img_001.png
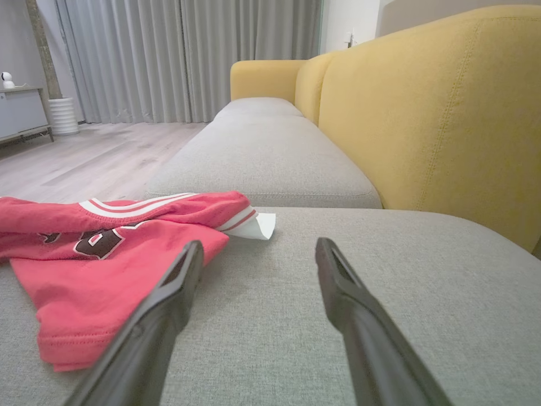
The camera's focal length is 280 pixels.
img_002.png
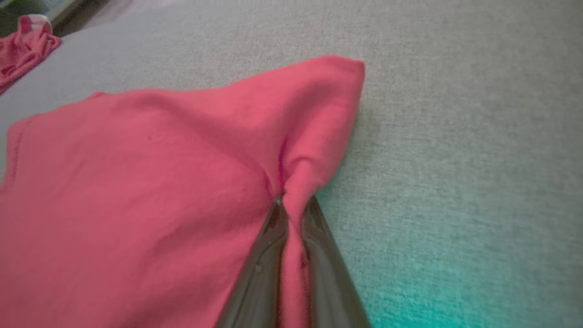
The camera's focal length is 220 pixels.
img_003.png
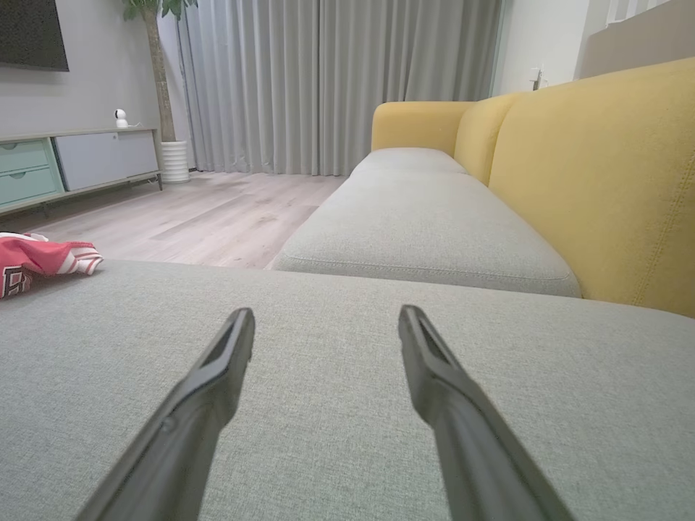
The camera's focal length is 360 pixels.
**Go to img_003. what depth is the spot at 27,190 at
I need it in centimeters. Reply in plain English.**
From the lens, the spot at 27,190 is about 183.1cm away.

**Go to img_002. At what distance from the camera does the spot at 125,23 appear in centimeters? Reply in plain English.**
Measured from the camera, the spot at 125,23 is 27.8cm away.

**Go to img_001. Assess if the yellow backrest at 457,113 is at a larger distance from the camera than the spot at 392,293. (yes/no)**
yes

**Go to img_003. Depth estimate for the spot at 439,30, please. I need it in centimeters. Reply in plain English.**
From where the picture was taken, the spot at 439,30 is about 329.6cm away.

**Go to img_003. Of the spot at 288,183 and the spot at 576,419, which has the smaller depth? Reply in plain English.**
Depth-wise, of the spot at 288,183 and the spot at 576,419, the nearer is the spot at 576,419.

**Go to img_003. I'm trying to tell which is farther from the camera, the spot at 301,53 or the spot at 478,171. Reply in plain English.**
Ranking the spot at 301,53 and the spot at 478,171 by depth, the farther comes out as the spot at 301,53.

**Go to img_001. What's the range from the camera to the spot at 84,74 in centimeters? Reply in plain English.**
Measured from the camera, the spot at 84,74 is 341.0cm away.

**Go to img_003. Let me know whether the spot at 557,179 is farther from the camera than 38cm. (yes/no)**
yes

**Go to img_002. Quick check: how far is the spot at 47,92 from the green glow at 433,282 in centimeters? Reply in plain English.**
The straight-line distance between the spot at 47,92 and the green glow at 433,282 is 39.3cm.

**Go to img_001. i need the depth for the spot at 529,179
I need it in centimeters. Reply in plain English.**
From the lens, the spot at 529,179 is about 52.5cm away.

